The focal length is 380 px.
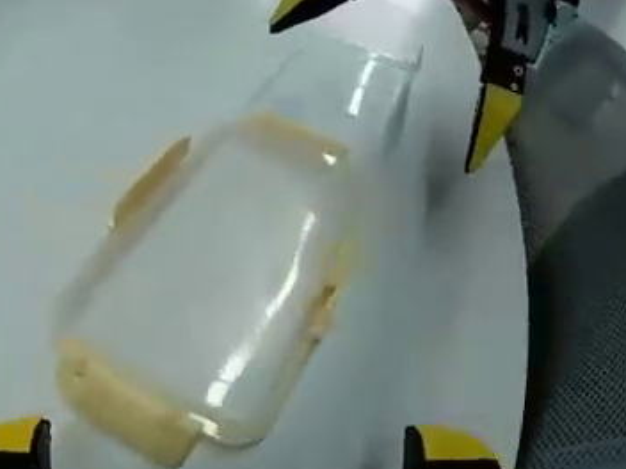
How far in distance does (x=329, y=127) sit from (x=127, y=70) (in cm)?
17.8

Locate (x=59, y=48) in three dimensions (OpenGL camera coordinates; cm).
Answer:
(-24.4, 19.7, -28.5)

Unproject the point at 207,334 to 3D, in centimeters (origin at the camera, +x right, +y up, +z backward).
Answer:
(-4.5, -4.4, -15.6)

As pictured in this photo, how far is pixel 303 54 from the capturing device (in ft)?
1.12

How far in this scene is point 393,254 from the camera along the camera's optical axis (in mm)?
210

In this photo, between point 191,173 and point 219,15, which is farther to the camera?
point 219,15

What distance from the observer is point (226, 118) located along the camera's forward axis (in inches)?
9.88

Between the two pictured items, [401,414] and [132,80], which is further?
[132,80]

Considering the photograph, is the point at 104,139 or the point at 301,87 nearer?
the point at 104,139

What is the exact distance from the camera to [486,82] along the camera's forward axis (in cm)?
17.2

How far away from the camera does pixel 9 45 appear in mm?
284

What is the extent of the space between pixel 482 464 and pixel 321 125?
0.24m

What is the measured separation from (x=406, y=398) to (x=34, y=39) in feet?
1.56

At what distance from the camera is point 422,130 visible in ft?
0.99

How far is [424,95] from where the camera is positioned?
1.142ft

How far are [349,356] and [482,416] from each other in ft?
0.27

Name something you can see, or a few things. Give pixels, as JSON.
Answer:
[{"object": "clear container", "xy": [212, 286]}]

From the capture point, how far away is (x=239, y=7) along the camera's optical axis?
402 millimetres
